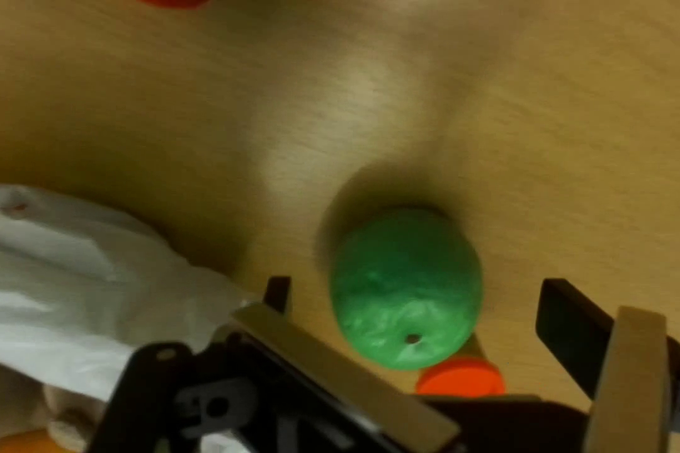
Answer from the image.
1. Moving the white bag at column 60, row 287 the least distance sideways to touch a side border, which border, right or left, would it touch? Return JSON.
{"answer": "left"}
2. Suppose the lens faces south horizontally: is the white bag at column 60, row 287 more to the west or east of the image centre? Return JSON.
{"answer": "east"}
